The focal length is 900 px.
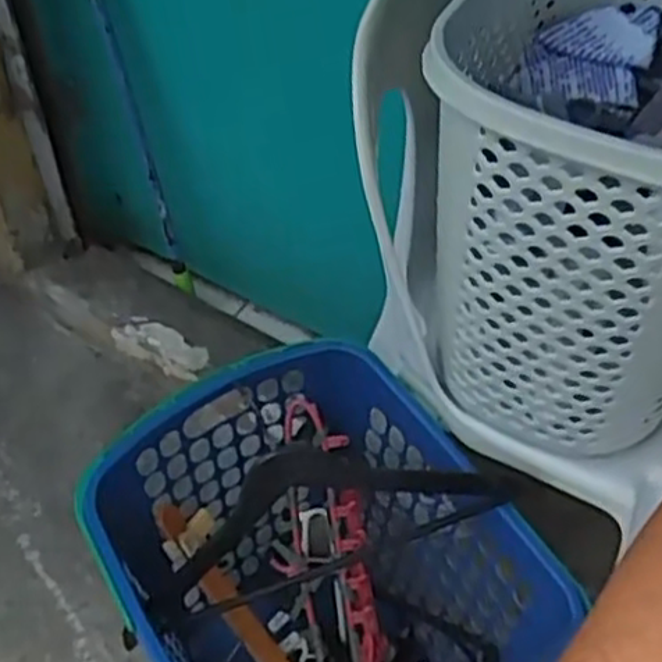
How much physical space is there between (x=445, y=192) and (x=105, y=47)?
663 millimetres

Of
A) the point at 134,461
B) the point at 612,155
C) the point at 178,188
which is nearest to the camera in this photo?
the point at 612,155

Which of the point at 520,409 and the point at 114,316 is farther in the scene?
the point at 114,316

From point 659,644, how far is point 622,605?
2.0cm

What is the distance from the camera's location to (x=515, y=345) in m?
0.81

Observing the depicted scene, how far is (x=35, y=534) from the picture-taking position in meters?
1.29

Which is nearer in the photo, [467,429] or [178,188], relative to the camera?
[467,429]

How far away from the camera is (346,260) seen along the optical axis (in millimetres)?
1572

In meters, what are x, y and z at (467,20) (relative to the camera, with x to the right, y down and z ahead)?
(0.120, -0.272, 0.774)

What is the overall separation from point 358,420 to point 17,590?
55.3 centimetres

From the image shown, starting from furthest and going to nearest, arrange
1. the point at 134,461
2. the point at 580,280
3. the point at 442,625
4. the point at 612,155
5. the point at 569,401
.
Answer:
the point at 442,625 → the point at 134,461 → the point at 569,401 → the point at 580,280 → the point at 612,155

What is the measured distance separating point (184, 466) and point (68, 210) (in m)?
0.58

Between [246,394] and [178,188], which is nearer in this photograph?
[246,394]

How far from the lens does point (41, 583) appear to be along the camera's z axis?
1.25 m

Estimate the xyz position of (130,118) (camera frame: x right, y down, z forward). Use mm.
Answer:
(-307, -326, 1370)

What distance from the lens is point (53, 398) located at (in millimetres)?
1406

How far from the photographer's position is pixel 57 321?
1.46 m

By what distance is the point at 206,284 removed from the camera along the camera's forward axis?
155.8cm

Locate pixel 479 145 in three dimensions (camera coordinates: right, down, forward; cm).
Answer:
(11.2, -14.1, 67.6)

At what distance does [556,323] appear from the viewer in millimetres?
764

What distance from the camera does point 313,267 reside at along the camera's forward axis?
1580 mm

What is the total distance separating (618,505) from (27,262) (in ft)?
3.15

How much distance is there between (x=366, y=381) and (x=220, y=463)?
195 millimetres
